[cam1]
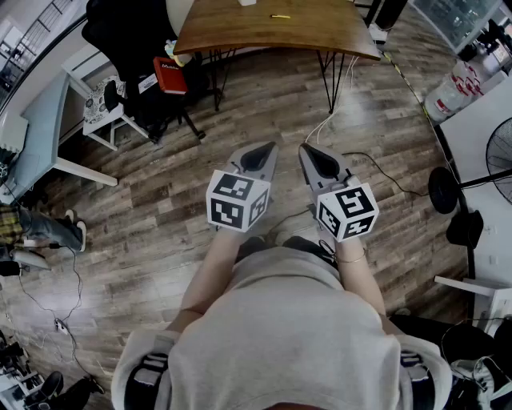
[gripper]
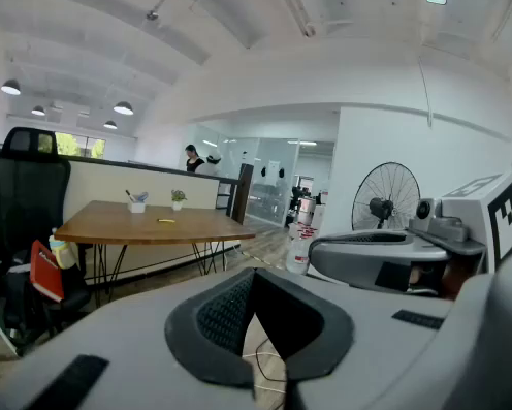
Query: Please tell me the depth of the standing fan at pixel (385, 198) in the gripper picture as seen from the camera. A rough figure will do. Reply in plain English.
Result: In camera coordinates, the standing fan at pixel (385, 198) in the gripper picture has a depth of 1.2 m.
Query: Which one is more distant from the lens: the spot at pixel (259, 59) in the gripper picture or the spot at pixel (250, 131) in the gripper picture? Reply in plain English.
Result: Comparing the spot at pixel (259, 59) in the gripper picture with the spot at pixel (250, 131) in the gripper picture, the object at greater depth is the spot at pixel (250, 131) in the gripper picture.
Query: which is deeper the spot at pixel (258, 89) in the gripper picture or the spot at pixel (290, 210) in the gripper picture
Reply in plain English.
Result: Measured from the camera, the farther of the spot at pixel (258, 89) in the gripper picture and the spot at pixel (290, 210) in the gripper picture is the spot at pixel (290, 210) in the gripper picture.
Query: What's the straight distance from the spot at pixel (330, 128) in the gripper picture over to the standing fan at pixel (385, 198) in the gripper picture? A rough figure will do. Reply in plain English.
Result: The distance separating the spot at pixel (330, 128) in the gripper picture and the standing fan at pixel (385, 198) in the gripper picture is roughly 2.7 m.
